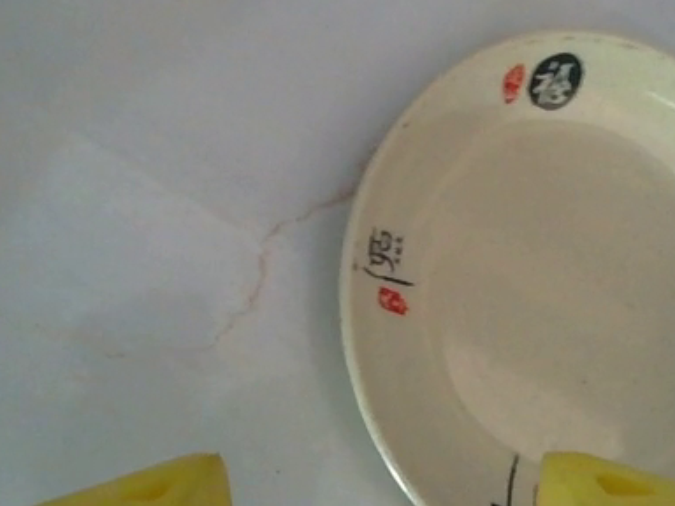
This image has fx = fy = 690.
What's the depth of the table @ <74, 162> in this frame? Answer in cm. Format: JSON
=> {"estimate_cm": 16.9}
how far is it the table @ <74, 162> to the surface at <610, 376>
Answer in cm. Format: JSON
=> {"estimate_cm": 15.7}
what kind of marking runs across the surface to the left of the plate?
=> a thin, wavy brownish line
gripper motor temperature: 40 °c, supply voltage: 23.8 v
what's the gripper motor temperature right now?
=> 40 °c
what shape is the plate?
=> round
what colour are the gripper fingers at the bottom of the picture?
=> yellow
